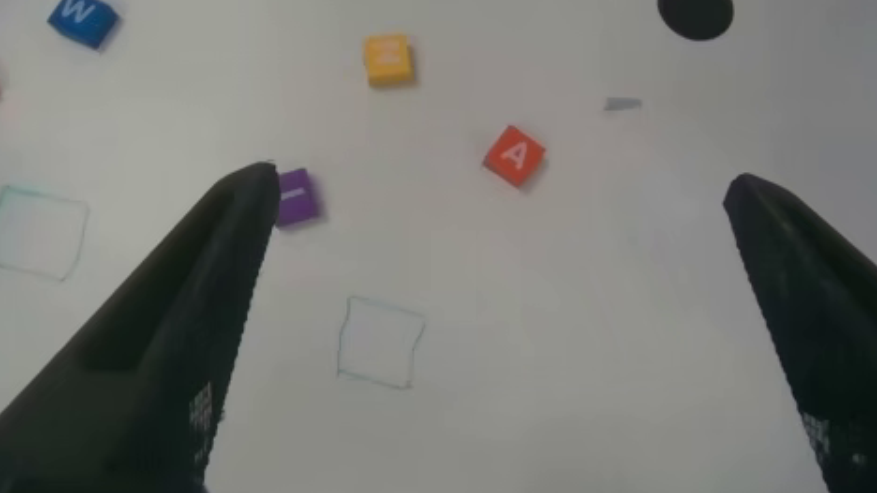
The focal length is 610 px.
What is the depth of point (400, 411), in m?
0.374
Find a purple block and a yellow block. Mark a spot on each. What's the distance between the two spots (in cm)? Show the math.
Purple block: pixel (298, 199), depth ≈ 38.4 cm
Yellow block: pixel (386, 49), depth ≈ 41.1 cm
Difference across the image ≈ 11.5 cm
Depth difference = 41.1 - 38.4 = 2.7 cm
Straight-line distance = √(difference across the image² + depth difference²) = √(11.5² + 2.7²) = 11.8 cm
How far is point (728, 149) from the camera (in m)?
0.432
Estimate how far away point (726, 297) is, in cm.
40.7
